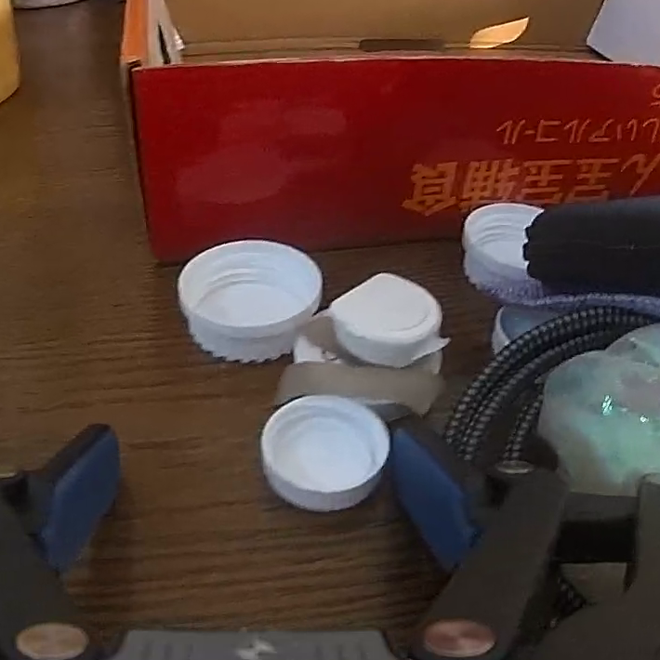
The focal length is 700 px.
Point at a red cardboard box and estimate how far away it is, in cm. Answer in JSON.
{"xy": [449, 160], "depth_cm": 22.2}
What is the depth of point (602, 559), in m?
0.088
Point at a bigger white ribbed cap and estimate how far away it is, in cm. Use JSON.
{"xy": [249, 299], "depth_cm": 19.5}
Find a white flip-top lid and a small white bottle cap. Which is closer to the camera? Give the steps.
White flip-top lid: pixel (389, 320), depth ≈ 17.6 cm
Small white bottle cap: pixel (325, 464), depth ≈ 15.2 cm
Depths: 15.2 < 17.6
Closer: small white bottle cap
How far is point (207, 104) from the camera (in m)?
0.200
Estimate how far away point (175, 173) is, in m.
0.213
